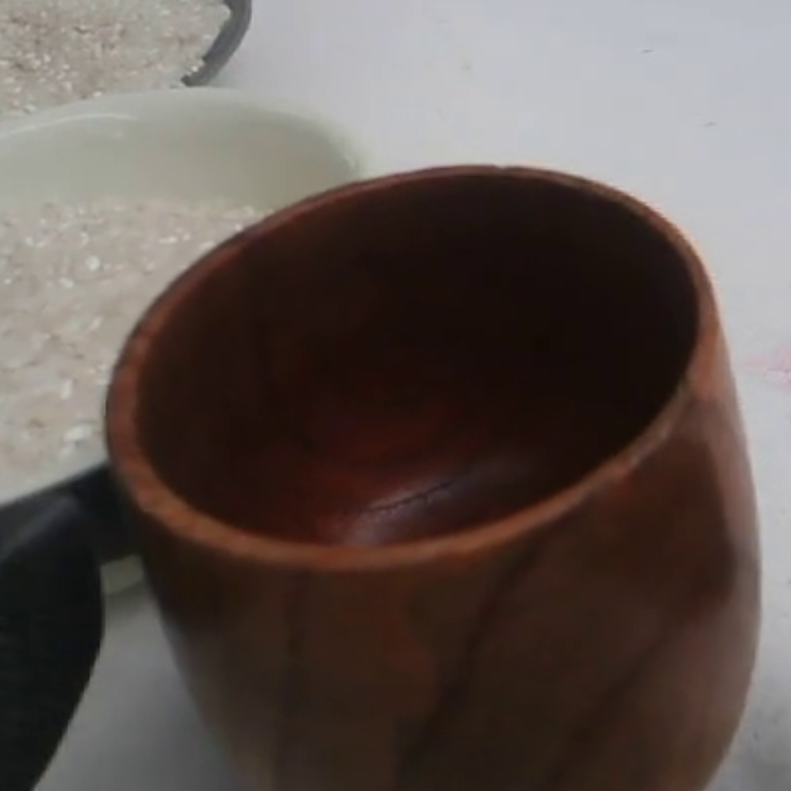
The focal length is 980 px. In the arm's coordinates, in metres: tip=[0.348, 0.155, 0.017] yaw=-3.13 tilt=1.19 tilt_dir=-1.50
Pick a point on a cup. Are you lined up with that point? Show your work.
Cup: at (448, 564)
Where the gripper would land, going straight down: (525, 775)
Offset right in the image ≈ -0.001 m
Offset up in the image ≈ -0.016 m (measured parallel to the ground, though from here the point appears above the landing spot)
Image right, in the arm's axes = (cos(yaw), sin(yaw)) = (cos(-3.13), sin(-3.13)) = (-1.000, -0.012)
Image up, in the arm's axes = (-sin(yaw), cos(yaw)) = (0.012, -1.000)
Move = offset right · image right + offset up · image up = -0.001 · (-1.000, -0.012) + (-0.016) · (0.012, -1.000) = (0.001, 0.016) m
Goal = tip + move = (0.348, 0.155) + (0.001, 0.016) = (0.349, 0.171) m
Distance to move = √(0.001² + 0.016²) = 0.016 m
Lined up (within 0.02 m)? 0.016 < 0.02, so yes
